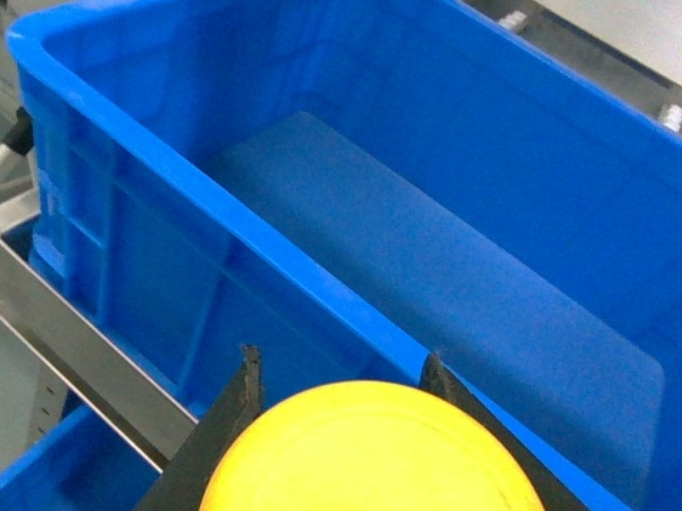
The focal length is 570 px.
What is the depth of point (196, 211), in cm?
22.9
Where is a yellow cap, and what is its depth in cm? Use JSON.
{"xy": [356, 480], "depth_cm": 6.1}
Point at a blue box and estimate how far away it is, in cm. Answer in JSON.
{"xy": [305, 161], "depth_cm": 51.0}
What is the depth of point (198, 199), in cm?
21.5
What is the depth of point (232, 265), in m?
0.235
